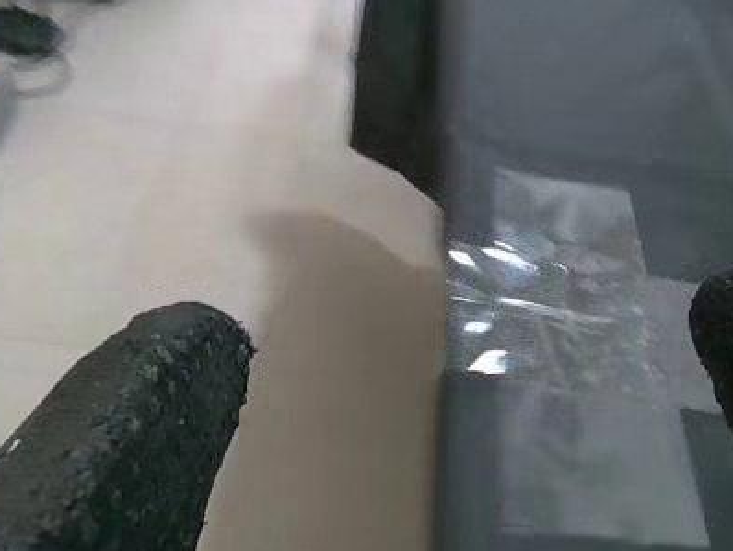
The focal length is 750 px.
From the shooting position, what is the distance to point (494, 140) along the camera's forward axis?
0.366m

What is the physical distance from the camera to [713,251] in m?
0.327

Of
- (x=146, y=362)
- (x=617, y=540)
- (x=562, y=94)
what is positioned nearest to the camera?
(x=146, y=362)

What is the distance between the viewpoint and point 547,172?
353 millimetres

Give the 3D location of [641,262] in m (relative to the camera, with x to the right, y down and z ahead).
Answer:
(0.119, -0.006, 0.318)

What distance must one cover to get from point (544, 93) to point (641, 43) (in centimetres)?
9.8

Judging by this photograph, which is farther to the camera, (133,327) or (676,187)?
(676,187)

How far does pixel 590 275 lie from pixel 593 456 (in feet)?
0.280

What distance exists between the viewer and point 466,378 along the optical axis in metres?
0.269

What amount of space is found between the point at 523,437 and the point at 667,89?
0.839ft

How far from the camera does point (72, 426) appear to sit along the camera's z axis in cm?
7.0

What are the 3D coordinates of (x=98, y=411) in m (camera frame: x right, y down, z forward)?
(-0.025, 0.013, 0.072)

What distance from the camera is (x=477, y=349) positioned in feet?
0.914

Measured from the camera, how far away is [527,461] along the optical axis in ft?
0.819

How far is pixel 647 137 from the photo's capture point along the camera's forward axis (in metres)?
0.382

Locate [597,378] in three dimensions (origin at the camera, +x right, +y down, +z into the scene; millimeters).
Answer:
(85, 38, 275)

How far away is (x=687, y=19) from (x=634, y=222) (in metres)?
0.218

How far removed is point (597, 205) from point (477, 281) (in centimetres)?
8.1

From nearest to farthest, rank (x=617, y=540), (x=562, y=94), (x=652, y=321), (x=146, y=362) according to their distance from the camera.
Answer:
(x=146, y=362) < (x=617, y=540) < (x=652, y=321) < (x=562, y=94)

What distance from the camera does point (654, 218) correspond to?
33.9 centimetres

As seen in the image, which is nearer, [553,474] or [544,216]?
[553,474]

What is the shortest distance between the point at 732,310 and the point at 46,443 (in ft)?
0.257

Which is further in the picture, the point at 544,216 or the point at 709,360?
the point at 544,216
